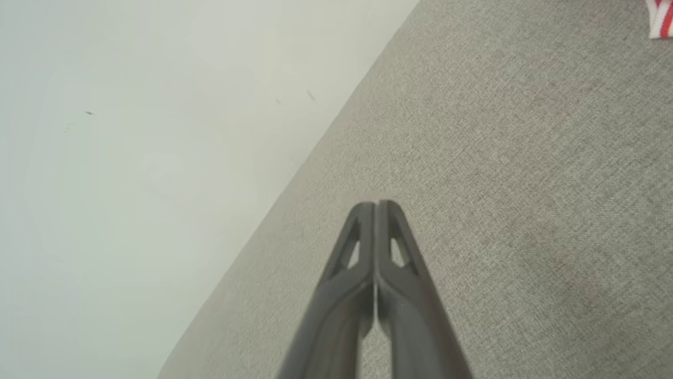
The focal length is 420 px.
What's the camera's distance to the surface at column 25, row 263, in millimetres? Use a full sentence.
Answer: The surface at column 25, row 263 sits 726 mm from the camera.
When you look at this photo, can you tell me which of the two, the surface at column 185, row 187 or the surface at column 318, row 10, is positioned farther away from the camera that took it? Use a full sentence.
Answer: Of the surface at column 185, row 187 and the surface at column 318, row 10, the one sitting further away is the surface at column 185, row 187.
What's the z-distance of the surface at column 79, row 169 from the camera, in millimetres? Use a full sentence.
Answer: The z-distance from the camera to the surface at column 79, row 169 is 649 mm.
Need depth of the surface at column 571, row 254 from the camera. Measure in millimetres. Use a full sentence.
Answer: In this image, the depth of the surface at column 571, row 254 is roughly 155 mm.
Does the surface at column 546, row 210 or the surface at column 657, row 151 sit farther from the camera? Use a full sentence.
Answer: Out of the surface at column 546, row 210 and the surface at column 657, row 151, the one further from the camera is the surface at column 546, row 210.
how far apart the surface at column 657, row 151 and the surface at column 185, row 187
Measure in millimetres. Use a full sentence.
Answer: The vector from the surface at column 657, row 151 to the surface at column 185, row 187 has a length of 633 mm.
What is the direct line distance between the surface at column 571, row 254 and the surface at column 79, row 169, in millimetres? Use a full sentence.
Answer: As the crow flies, the surface at column 571, row 254 to the surface at column 79, row 169 is 680 mm.
